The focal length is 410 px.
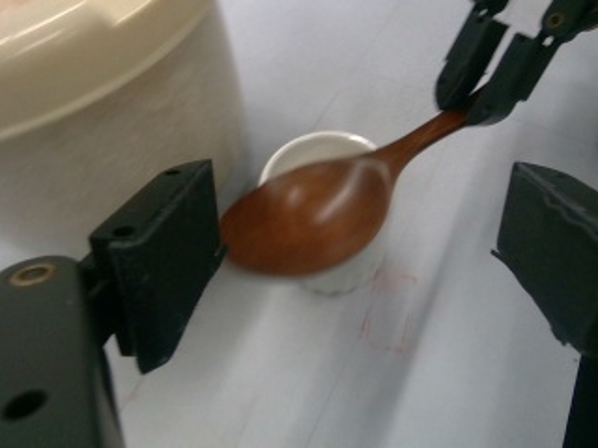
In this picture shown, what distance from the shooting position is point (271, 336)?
0.225 metres

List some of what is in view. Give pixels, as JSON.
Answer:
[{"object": "cup", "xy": [335, 271]}]

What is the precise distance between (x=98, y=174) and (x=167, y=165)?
0.031 meters

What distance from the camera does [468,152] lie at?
270 millimetres

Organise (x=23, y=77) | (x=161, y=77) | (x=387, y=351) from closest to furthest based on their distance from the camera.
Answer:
(x=23, y=77) < (x=161, y=77) < (x=387, y=351)

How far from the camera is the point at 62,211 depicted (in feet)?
0.624

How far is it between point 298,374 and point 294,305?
0.038 meters

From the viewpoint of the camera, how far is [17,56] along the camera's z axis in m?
0.124

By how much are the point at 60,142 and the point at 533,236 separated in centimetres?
16.2

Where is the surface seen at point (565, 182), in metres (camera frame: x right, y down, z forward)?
(0.061, -0.010, 0.087)

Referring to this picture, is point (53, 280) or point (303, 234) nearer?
point (53, 280)

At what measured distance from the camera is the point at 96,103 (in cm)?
15.5

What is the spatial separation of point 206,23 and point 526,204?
15.9 cm

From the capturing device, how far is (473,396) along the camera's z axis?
0.196 metres

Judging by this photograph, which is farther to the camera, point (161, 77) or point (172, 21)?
point (161, 77)

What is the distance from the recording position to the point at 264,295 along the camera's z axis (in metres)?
0.237

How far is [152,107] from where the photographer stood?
174mm

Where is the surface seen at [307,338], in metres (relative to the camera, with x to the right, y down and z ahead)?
(0.005, 0.063, 0.222)
